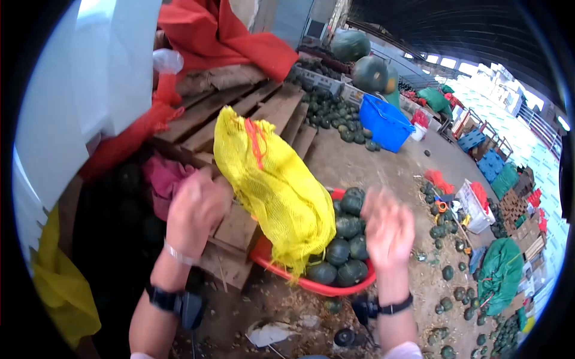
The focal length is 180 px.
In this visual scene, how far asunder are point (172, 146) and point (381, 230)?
1.915 feet

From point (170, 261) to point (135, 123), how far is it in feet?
1.798

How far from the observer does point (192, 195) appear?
0.223m

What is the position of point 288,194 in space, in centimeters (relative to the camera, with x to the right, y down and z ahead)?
(-1.7, 5.1, 50.2)

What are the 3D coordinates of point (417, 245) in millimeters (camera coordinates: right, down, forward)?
(760, 433, 899)

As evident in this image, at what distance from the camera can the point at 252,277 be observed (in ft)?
1.932

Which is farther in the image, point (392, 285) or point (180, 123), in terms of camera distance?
point (180, 123)

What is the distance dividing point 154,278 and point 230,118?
1.510 feet

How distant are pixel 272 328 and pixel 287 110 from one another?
0.891 meters

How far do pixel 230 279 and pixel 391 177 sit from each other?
1.321m

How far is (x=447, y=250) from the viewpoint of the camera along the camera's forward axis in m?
0.896

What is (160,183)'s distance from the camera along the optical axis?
39.8 centimetres

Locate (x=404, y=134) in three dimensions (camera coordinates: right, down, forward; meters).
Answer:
(1.076, -0.403, 1.539)

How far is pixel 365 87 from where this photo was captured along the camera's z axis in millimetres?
429

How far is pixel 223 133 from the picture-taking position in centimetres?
48.1

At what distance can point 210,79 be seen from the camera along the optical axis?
66.4 cm

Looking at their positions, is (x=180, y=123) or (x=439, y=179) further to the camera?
(x=439, y=179)

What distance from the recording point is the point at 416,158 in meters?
1.723

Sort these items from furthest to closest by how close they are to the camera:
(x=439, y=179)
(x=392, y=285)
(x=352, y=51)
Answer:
1. (x=439, y=179)
2. (x=352, y=51)
3. (x=392, y=285)

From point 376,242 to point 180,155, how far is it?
0.551m

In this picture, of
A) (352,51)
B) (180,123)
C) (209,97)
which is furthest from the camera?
(209,97)

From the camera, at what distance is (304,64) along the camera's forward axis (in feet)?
6.672

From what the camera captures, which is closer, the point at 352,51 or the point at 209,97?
the point at 352,51
